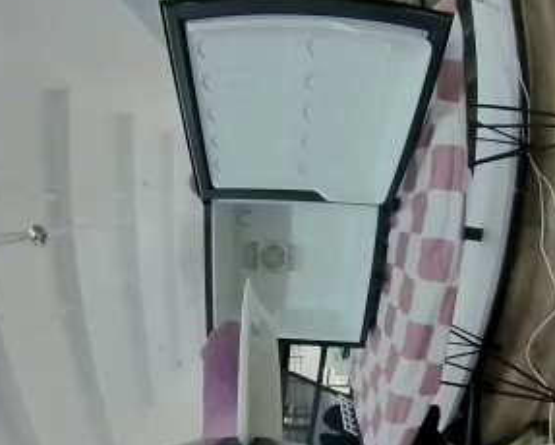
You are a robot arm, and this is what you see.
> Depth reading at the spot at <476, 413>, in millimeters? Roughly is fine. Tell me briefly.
Approximately 1038 mm.
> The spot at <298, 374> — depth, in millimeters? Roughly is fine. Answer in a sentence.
It's 1147 mm away.
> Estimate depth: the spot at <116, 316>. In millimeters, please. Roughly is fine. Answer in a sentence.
I'd say 3410 mm.
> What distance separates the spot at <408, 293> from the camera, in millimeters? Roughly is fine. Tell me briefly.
Maybe 630 mm.
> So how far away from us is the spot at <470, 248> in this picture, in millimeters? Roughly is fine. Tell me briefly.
Looks like 1396 mm.
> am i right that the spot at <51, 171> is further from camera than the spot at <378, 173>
yep
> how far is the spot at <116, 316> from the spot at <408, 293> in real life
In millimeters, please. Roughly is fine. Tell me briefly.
About 3844 mm, straight-line.
